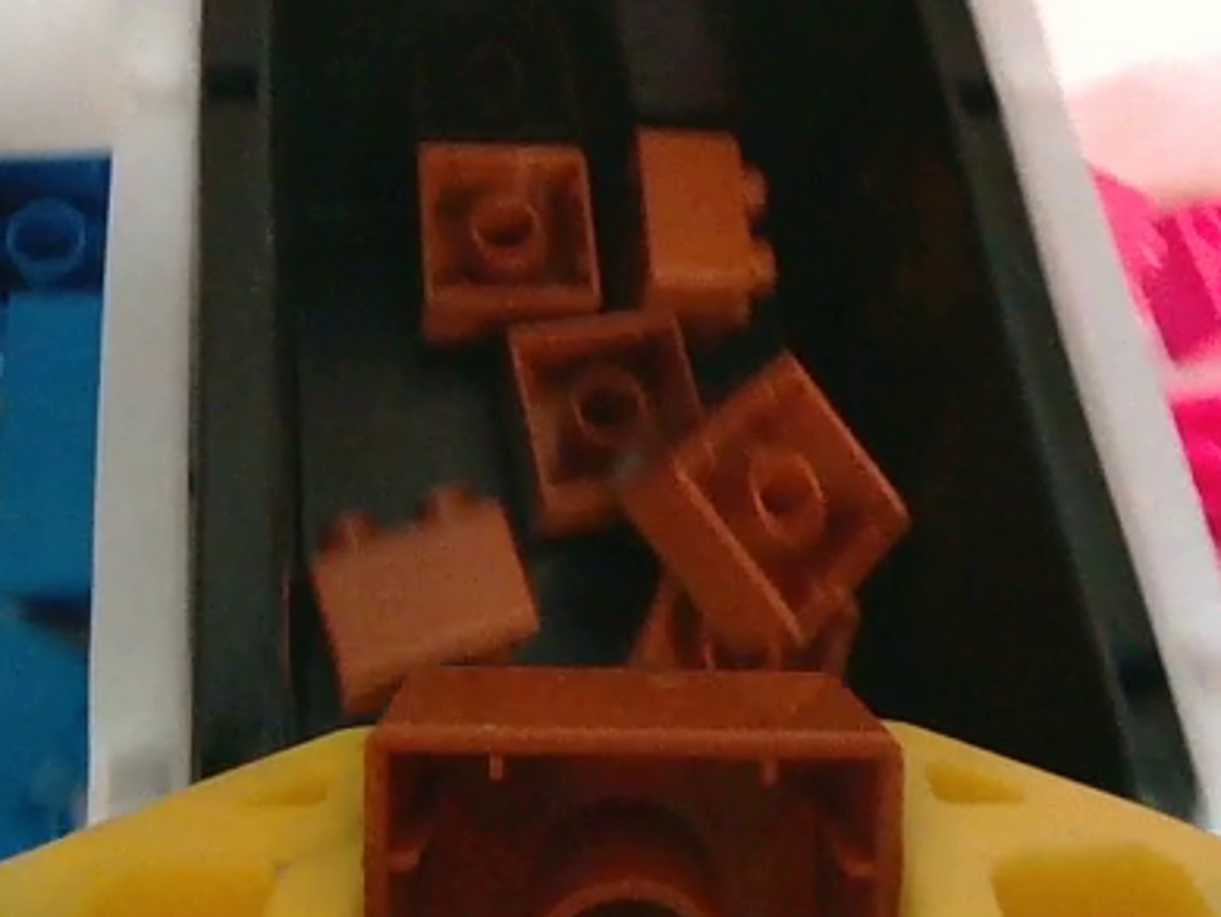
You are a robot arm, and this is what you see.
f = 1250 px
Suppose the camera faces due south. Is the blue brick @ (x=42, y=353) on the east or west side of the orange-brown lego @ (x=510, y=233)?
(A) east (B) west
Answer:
A
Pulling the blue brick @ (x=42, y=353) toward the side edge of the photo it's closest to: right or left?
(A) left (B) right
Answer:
A
